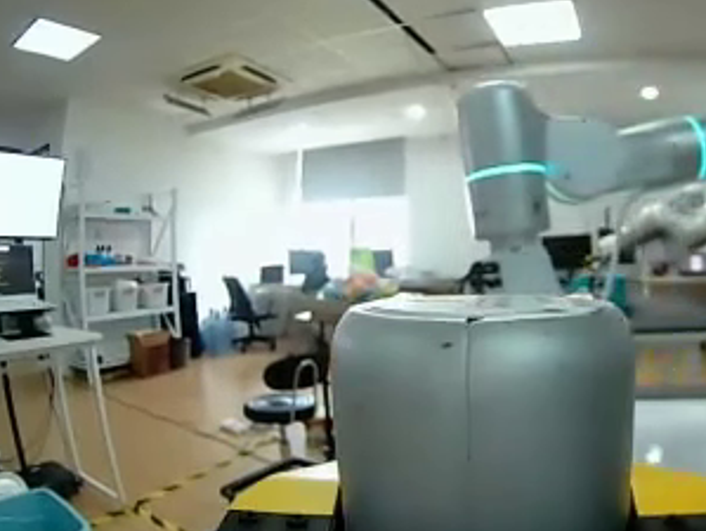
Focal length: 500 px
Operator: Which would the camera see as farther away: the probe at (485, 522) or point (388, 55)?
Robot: The farther one is point (388, 55).
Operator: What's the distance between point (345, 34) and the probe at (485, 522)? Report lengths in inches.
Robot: About 146 in.
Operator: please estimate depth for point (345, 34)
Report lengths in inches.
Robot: Looks like 133 in.
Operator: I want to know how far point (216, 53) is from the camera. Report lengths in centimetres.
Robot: 359 cm or so.
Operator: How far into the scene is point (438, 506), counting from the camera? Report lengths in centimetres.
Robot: Its depth is about 7 cm.
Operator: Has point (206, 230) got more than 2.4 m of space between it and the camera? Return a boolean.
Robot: true
